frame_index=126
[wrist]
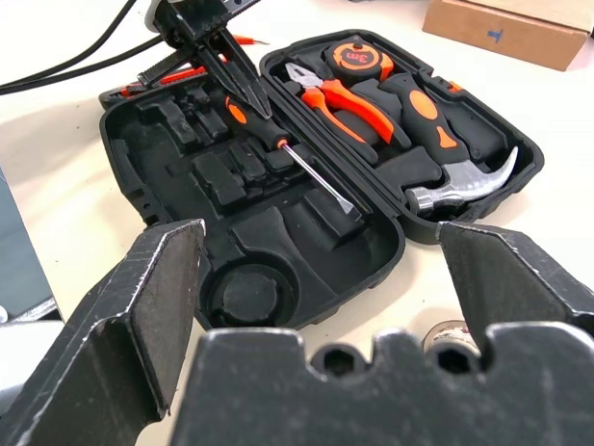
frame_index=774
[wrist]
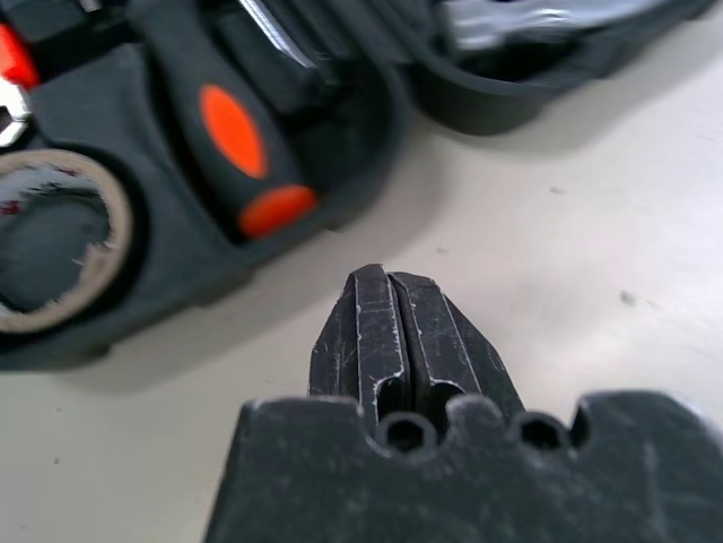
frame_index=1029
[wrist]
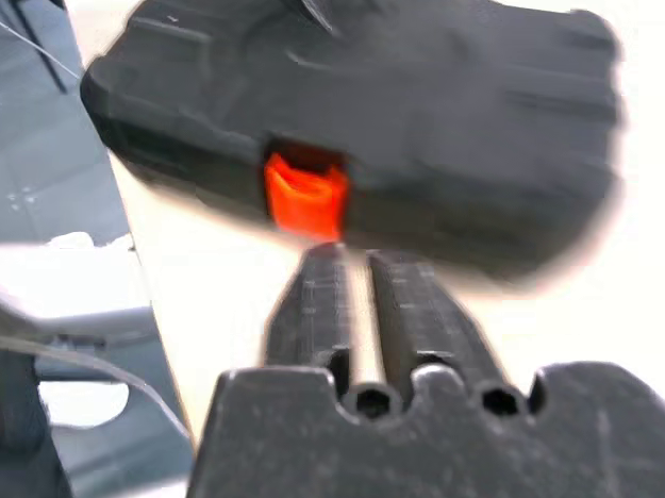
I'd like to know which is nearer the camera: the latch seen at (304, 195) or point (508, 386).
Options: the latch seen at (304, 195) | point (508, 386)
point (508, 386)
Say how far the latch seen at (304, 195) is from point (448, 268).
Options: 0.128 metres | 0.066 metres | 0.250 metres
0.066 metres
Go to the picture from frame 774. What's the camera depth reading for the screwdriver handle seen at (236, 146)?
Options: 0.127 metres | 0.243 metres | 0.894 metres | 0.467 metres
0.127 metres
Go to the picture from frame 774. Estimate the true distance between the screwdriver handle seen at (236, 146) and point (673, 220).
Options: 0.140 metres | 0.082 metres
0.140 metres
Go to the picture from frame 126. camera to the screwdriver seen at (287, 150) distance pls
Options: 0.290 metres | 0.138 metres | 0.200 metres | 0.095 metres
0.290 metres
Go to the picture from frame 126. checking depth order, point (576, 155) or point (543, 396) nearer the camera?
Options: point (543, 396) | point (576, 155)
point (543, 396)
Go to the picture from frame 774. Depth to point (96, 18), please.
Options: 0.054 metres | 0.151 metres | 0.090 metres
0.151 metres
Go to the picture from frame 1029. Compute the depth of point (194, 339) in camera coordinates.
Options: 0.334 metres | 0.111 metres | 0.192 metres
0.192 metres
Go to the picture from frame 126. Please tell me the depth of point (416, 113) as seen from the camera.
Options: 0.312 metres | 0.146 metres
0.312 metres
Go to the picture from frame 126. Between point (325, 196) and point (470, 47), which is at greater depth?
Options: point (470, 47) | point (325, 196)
point (470, 47)
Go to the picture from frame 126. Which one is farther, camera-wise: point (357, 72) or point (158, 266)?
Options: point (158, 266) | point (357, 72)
point (357, 72)
